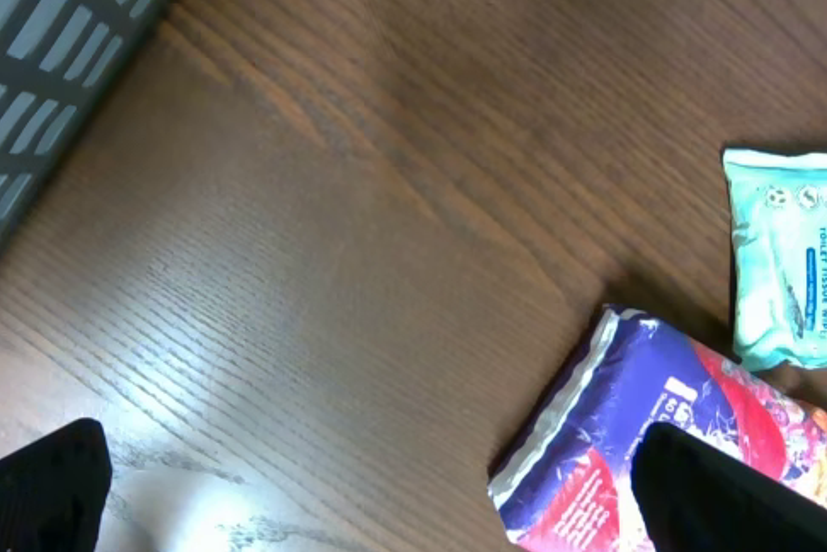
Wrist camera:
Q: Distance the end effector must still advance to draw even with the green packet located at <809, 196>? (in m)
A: Looks like 0.206 meters.
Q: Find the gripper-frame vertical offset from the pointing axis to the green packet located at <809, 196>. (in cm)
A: You'd move 2.7 centimeters down.
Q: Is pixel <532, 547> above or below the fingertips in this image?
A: In the image, pixel <532, 547> is below the fingertips.
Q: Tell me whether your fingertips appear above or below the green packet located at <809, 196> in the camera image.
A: The fingertips appear below the green packet located at <809, 196> in the camera image.
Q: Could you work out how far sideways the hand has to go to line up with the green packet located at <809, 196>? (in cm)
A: 23.5 centimeters to the right, more or less.
